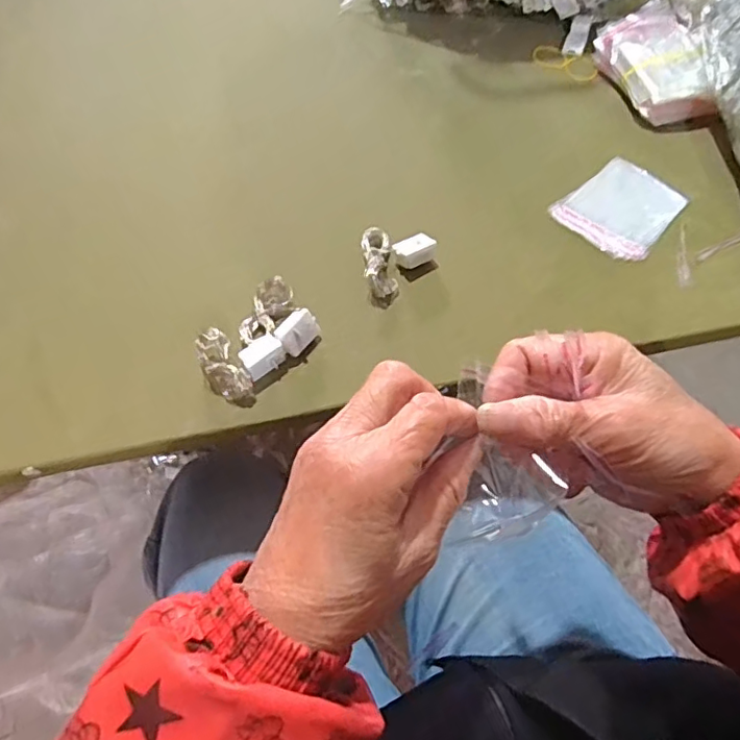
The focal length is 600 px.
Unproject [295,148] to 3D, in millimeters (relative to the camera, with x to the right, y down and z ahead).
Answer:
(-60, -179, 491)

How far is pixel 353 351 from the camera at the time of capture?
1.299 ft

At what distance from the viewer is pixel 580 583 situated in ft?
1.32

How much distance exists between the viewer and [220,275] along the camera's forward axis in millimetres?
429

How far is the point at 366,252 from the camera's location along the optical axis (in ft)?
1.41

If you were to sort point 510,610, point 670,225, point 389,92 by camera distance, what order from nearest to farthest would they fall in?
point 510,610
point 670,225
point 389,92

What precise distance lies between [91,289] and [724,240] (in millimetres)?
464

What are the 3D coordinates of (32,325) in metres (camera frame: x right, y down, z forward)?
(-0.226, -0.030, 0.413)

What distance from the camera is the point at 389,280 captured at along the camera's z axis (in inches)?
16.52

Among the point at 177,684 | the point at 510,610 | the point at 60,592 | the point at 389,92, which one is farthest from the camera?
the point at 60,592

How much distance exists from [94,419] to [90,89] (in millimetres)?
330

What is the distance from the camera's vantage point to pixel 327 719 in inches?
7.79

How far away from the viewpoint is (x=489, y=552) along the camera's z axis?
40.9 cm

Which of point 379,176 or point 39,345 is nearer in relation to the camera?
point 39,345

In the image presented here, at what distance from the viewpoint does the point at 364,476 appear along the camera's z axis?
20.8 centimetres

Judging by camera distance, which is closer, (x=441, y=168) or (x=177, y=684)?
(x=177, y=684)

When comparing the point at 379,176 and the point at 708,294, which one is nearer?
the point at 708,294

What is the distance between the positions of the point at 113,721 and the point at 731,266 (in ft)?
1.52

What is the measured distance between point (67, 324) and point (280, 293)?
0.14 m

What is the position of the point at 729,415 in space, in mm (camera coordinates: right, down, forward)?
(602, 76, 976)

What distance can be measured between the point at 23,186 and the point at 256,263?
209 millimetres

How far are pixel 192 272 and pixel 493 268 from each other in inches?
8.48

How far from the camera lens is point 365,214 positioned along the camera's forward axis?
45.3 cm
